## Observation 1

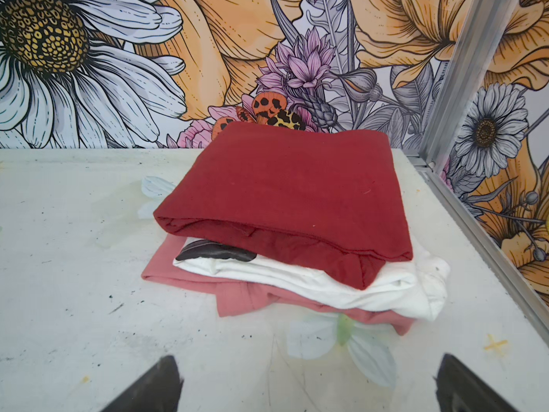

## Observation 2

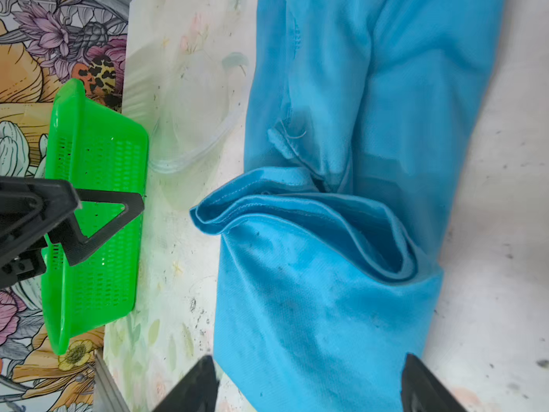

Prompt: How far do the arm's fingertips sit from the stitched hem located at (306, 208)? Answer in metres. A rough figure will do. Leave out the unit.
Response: 0.08

